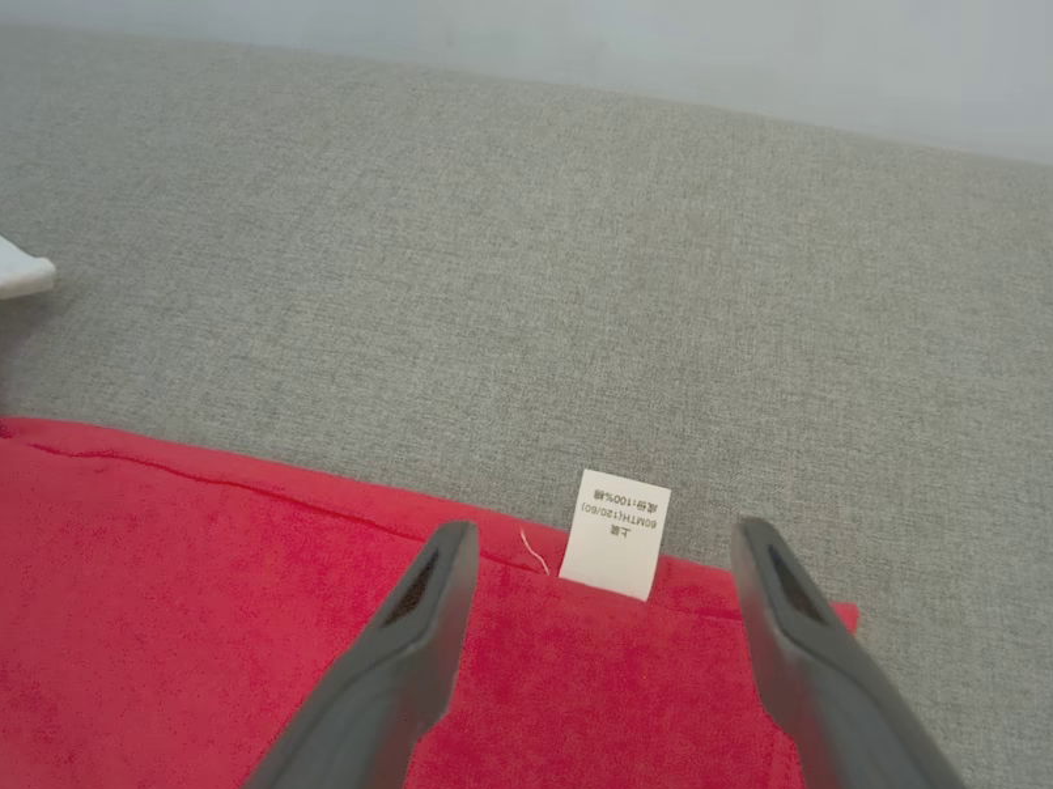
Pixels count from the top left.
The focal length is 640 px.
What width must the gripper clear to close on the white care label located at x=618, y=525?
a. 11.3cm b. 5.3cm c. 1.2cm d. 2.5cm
d

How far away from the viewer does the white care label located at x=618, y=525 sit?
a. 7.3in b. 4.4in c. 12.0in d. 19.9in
a

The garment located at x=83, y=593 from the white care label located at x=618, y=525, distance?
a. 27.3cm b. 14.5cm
b

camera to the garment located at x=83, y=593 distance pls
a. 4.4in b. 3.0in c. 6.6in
c

